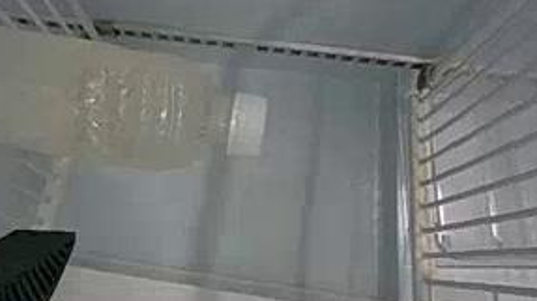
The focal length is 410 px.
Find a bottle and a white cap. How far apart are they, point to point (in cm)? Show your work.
Bottle: pixel (53, 96), depth ≈ 17.6 cm
White cap: pixel (247, 111), depth ≈ 18.6 cm
Gap across the image ≈ 8.5 cm
Depth gap = 18.6 - 17.6 = 1.0 cm
Straight-line distance = √(gap across the image² + depth gap²) = √(8.5² + 1.0²) = 8.6 cm
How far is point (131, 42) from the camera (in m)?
0.353
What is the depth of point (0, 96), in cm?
17.8
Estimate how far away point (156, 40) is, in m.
0.349
